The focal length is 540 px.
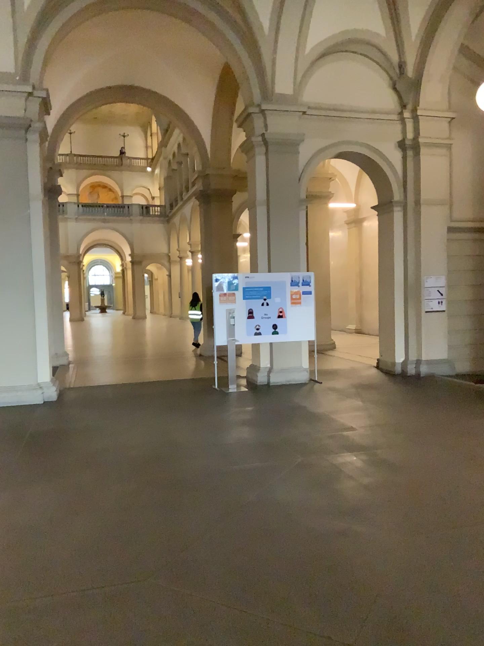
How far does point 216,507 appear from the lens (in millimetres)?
3926

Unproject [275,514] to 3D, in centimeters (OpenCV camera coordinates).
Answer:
(24, 140, 377)

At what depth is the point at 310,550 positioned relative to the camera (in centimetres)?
324

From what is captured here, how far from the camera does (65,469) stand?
4801 millimetres

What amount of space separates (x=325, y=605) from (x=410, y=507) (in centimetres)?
141

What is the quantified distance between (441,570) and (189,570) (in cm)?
140

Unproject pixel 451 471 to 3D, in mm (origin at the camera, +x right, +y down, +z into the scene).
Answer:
(1765, 1308, 4496)

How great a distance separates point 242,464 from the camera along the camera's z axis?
4879 millimetres

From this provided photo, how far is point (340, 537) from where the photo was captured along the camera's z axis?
3.39 meters

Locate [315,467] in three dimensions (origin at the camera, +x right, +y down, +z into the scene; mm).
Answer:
(657, 1336, 4746)

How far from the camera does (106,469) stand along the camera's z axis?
4.80m

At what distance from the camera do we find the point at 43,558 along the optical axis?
127 inches

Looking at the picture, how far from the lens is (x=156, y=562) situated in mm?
3119

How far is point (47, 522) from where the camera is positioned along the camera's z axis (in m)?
3.71
